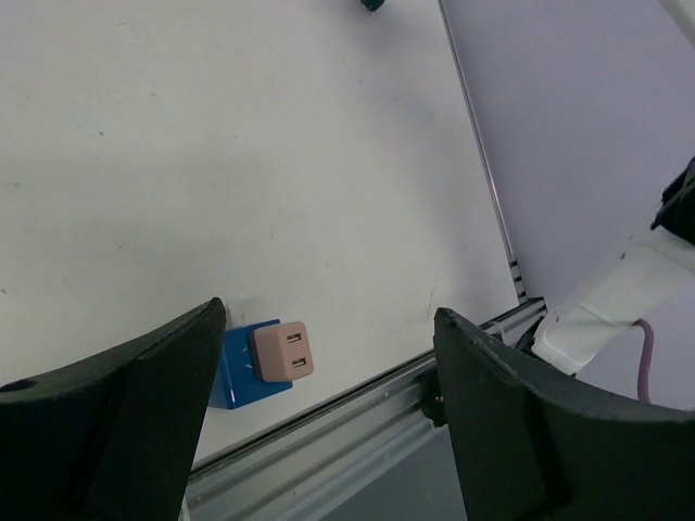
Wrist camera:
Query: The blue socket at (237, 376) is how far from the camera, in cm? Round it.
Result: 32 cm
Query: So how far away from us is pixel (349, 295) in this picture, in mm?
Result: 490 mm
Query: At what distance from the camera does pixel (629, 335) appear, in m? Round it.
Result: 0.71 m
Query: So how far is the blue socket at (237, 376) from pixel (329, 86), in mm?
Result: 381 mm
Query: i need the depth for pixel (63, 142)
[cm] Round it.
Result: 33 cm
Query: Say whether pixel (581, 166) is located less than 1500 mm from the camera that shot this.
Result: yes
